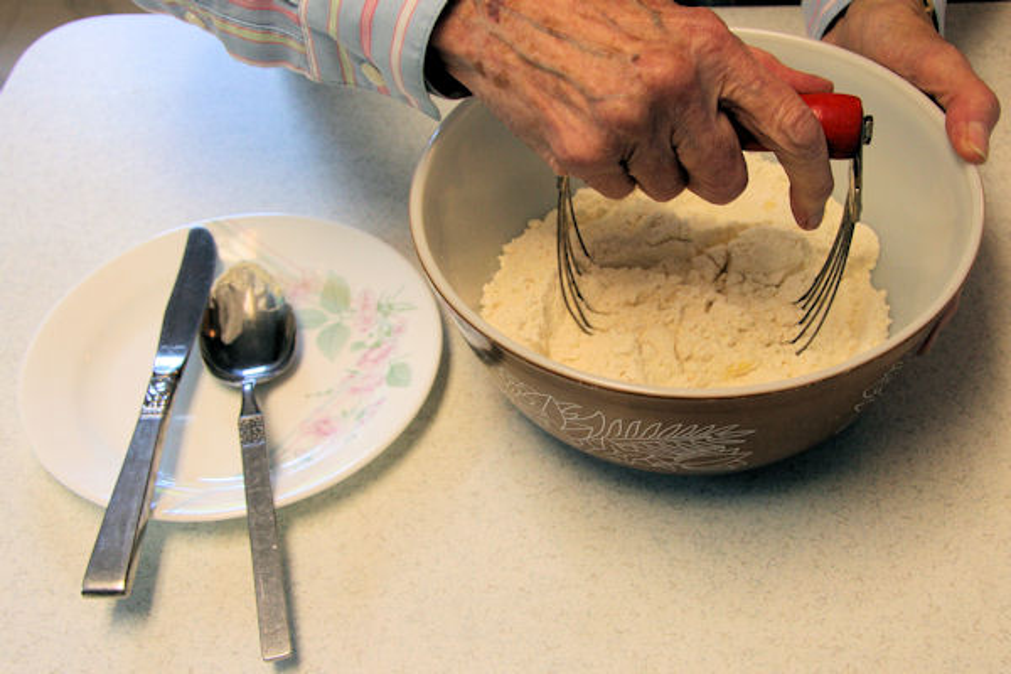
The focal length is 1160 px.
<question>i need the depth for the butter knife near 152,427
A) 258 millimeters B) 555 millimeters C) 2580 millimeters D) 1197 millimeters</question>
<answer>B</answer>
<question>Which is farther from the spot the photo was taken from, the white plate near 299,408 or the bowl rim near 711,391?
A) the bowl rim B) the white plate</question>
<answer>B</answer>
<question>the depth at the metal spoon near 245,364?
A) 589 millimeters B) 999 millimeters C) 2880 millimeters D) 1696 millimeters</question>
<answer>A</answer>
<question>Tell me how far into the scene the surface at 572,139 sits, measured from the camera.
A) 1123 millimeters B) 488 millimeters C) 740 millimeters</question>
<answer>B</answer>
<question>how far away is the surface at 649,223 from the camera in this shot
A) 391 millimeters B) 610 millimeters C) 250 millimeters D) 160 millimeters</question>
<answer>B</answer>
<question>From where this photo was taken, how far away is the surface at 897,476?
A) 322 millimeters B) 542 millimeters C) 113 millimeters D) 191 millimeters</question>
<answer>B</answer>
